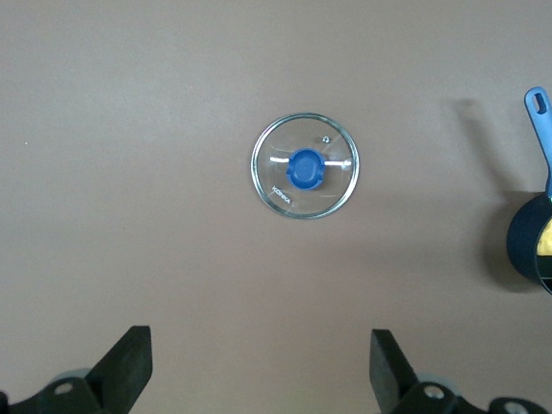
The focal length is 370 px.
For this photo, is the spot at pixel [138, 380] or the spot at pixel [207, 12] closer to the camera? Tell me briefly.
Looks like the spot at pixel [138, 380].
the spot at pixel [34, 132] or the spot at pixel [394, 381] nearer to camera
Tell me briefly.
The spot at pixel [394, 381], by the look of it.
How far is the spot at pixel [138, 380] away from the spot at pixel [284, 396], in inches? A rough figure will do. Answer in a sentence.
That's roughly 24 inches.
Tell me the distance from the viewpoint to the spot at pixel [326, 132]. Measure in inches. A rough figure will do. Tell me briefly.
23 inches or so.
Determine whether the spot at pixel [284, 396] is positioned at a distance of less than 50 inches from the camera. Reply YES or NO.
YES.
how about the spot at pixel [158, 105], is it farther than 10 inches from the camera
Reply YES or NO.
YES.
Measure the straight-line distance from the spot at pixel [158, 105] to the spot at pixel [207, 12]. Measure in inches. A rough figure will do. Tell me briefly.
About 6 inches, straight-line.
